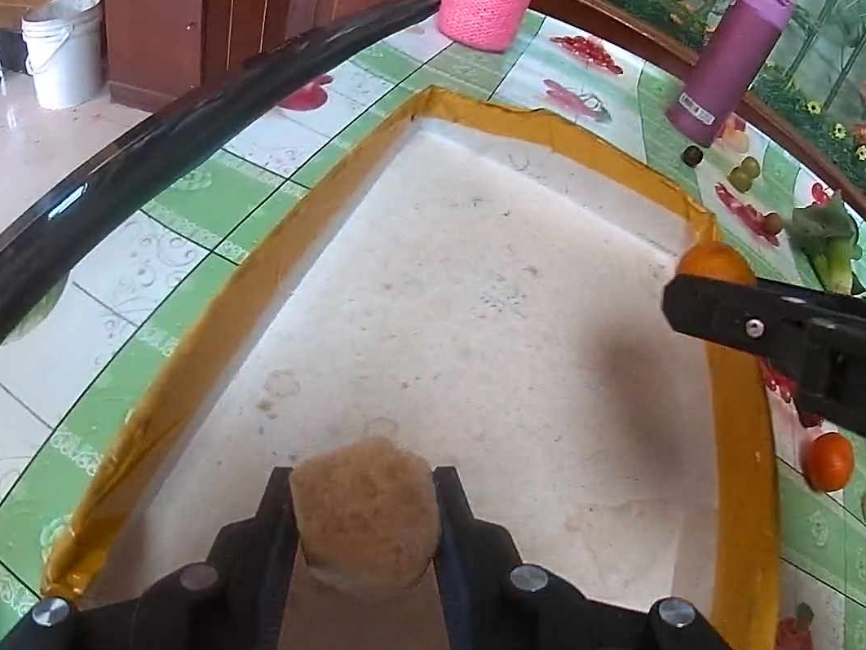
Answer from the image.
the yellow-rimmed tray camera range	15.8 cm.
closer one (the tan chunk, the purple bottle)	The tan chunk.
required jaw opening for the tan chunk	2.8 cm.
